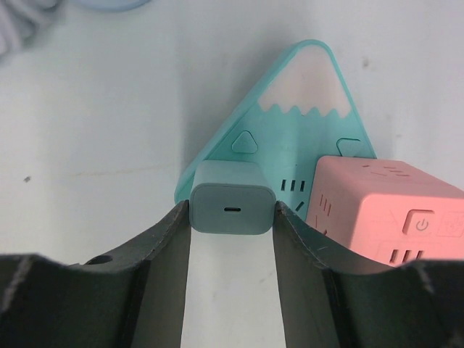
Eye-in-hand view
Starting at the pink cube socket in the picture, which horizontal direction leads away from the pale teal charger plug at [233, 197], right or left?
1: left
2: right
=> 2
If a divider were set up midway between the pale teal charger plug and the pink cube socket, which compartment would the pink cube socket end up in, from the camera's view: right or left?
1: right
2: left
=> 1
